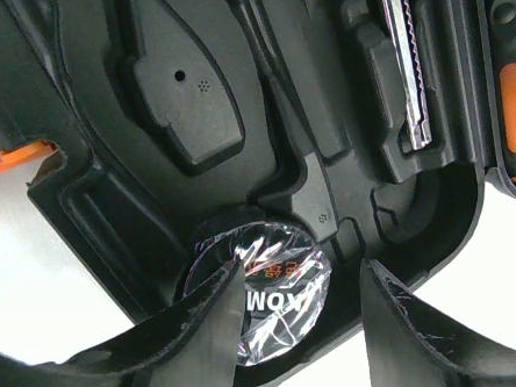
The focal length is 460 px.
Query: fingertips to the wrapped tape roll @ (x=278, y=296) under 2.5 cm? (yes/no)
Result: yes
